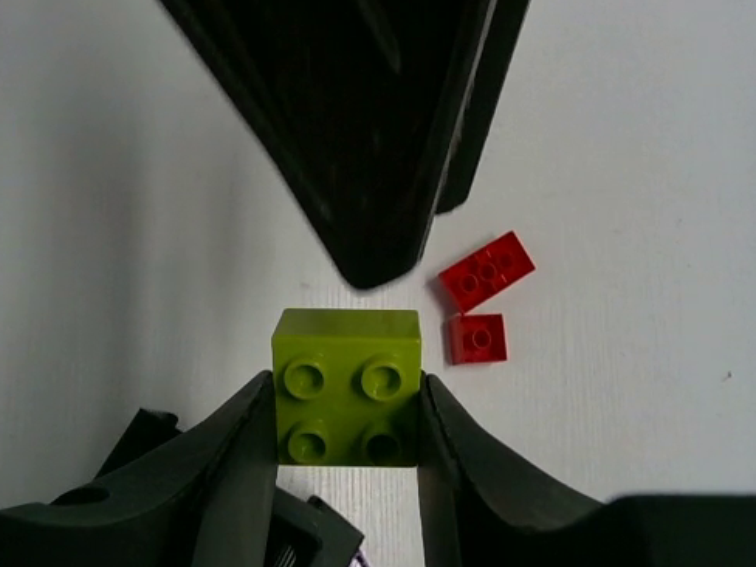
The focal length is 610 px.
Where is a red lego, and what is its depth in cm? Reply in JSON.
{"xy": [496, 264], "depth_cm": 40.9}
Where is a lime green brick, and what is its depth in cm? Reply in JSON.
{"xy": [346, 364], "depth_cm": 12.6}
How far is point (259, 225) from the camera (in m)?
0.398
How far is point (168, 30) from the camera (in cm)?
40.4
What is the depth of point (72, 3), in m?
0.392
